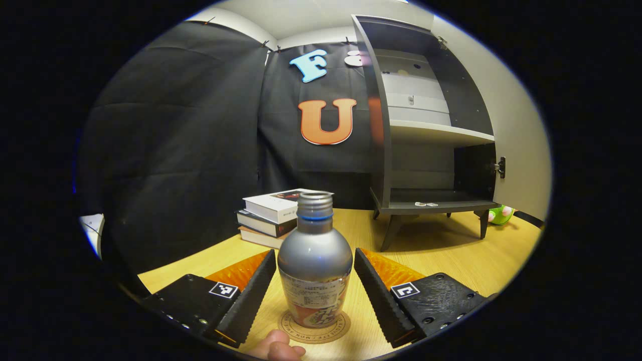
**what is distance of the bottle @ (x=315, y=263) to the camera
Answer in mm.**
Roughly 98 millimetres.

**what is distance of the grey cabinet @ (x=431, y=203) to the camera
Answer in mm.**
Roughly 316 millimetres.

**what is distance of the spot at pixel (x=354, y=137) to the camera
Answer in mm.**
Roughly 738 millimetres.

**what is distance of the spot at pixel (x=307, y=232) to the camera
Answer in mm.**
Roughly 112 millimetres.

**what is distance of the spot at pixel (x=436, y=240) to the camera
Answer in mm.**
Roughly 345 millimetres.

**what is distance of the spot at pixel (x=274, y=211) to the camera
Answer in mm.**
Roughly 344 millimetres.

